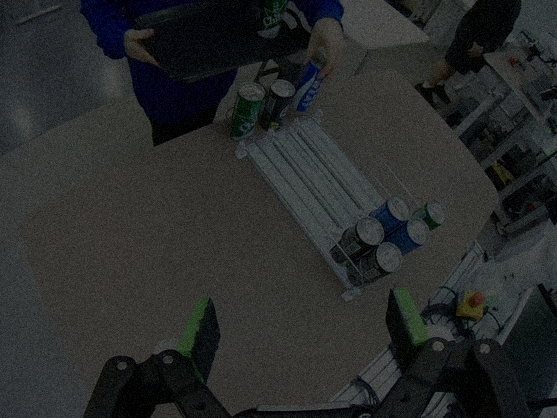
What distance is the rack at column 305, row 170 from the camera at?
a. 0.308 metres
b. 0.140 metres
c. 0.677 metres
c
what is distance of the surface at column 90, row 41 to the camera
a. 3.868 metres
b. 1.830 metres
b
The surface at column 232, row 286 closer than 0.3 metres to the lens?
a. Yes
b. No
b
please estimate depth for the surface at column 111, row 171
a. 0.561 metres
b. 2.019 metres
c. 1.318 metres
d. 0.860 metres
a
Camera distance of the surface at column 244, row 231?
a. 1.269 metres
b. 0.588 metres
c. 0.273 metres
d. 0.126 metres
b
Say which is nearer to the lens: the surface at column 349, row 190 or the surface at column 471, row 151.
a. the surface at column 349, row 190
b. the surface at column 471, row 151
a
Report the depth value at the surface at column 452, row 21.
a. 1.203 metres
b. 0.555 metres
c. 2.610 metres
c
